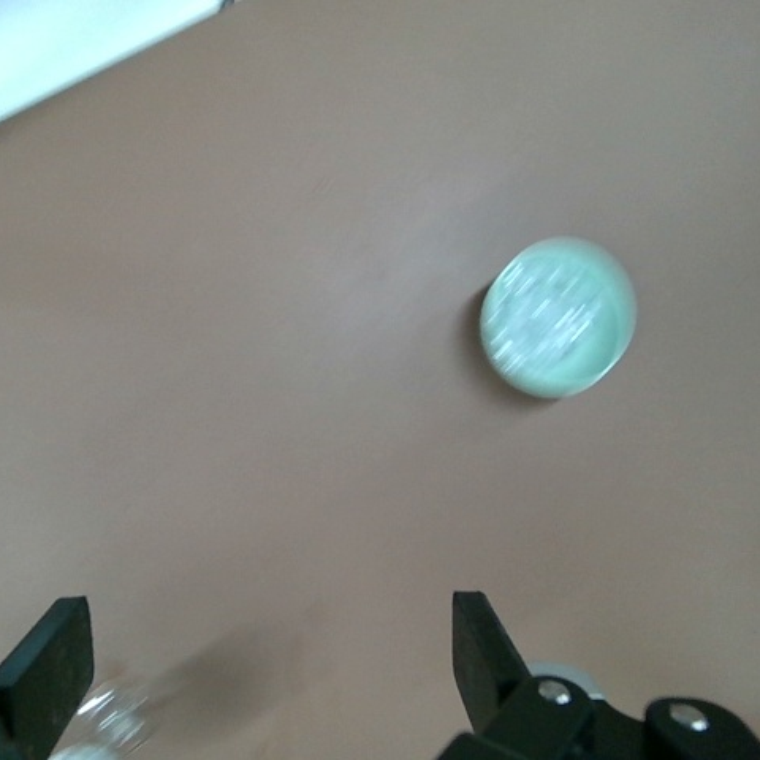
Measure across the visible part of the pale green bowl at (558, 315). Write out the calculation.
Physical size ≈ 13.3 cm
Opposite edges: (507, 267), (608, 369)
Size in the image = √((608 - 507)² + (369 - 267)²) = 144 px
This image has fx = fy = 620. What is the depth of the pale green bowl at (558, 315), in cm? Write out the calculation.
Depth = focal length · physical size / size in the image = 620 · 13.3 / 144 = 57.3 cm
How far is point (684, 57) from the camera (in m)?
0.627
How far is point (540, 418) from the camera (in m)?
0.601
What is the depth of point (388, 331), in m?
0.599
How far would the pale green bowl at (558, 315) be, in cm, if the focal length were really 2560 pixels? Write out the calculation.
Depth = focal length · physical size / size in the image = 2560 · 13.3 / 144 = 236.4 cm
